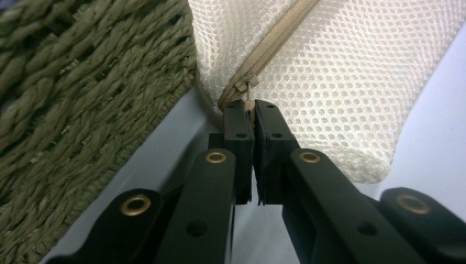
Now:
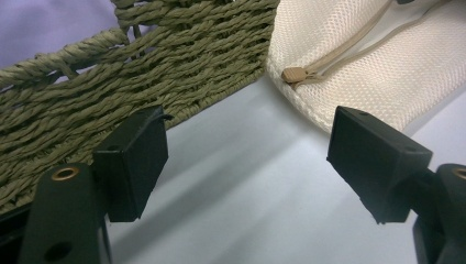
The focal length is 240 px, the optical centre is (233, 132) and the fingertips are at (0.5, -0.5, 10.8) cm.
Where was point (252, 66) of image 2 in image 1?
[176, 79]
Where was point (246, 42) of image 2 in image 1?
[151, 56]
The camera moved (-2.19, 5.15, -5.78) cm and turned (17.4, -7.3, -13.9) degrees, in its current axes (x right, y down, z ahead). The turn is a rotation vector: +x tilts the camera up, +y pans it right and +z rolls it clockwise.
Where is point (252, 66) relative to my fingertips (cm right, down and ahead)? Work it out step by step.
Same point in image 1: (176, 79)
Lens distortion: small
With the camera's turn undone = (176, 79) rotated by (-17.4, 7.3, 13.9) degrees = (214, 145)
Disparity in y = 145 - 66 = 79 px
Pixels from centre = 145 - 132 = 13 px
Depth = (focal length · move down - pixels from centre · move ahead) / disparity = (240 · 5.15 - 13 · (-5.78)) / 79 = (1236 - (-75.14)) / 79 = 1311.14 / 79 = 16.6 cm
Right of the camera = (x - centre x) · depth / focal length = (252 - 233) · 16.6 / 240 = 1.3 cm
Down from the camera = (y - centre y) · depth / focal length = (66 - 132) · 16.6 / 240 = -4.6 cm
From the fingertips = (right, down, depth) - fingertips = (1.3, -4.6, 16.6) - (0.5, -0.5, 10.8) = (0.8, -4.1, 5.8) cm
Would the fingertips close on that exact spot? no
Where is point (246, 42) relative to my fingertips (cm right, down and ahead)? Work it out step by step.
Same point in image 1: (151, 56)
Lens distortion: small
With the camera's turn undone = (151, 56) rotated by (-17.4, 7.3, 13.9) degrees = (198, 120)
Disparity in y = 120 - 42 = 78 px
Pixels from centre = 120 - 132 = -12 px
Depth = (focal length · move down - pixels from centre · move ahead) / disparity = (240 · 5.15 - (-12) · (-5.78)) / 78 = (1236 - 69.36) / 78 = 1166.64 / 78 = 15.0 cm
Right of the camera = (x - centre x) · depth / focal length = (246 - 233) · 15.0 / 240 = 0.8 cm
Down from the camera = (y - centre y) · depth / focal length = (42 - 132) · 15.0 / 240 = -5.6 cm
From the fingertips = (right, down, depth) - fingertips = (0.8, -5.6, 15.0) - (0.5, -0.5, 10.8) = (0.3, -5.1, 4.2) cm
Would the fingertips close on that exact spot? no
